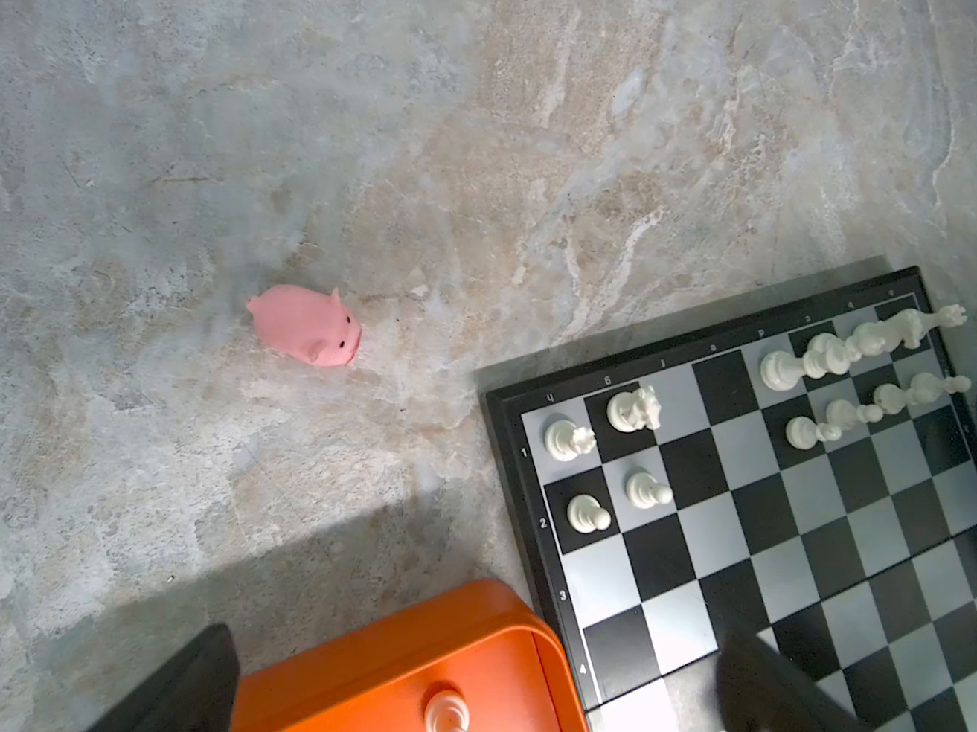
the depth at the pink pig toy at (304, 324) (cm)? 21.9 centimeters, roughly.
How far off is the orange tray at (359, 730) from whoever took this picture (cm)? Looks like 21.9 centimeters.
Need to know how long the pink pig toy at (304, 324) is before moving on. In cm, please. 4.6 centimeters end to end.
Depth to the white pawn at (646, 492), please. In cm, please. Estimated at 23.7 centimeters.
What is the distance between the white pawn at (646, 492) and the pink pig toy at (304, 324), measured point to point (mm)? They're about 172 millimeters apart.
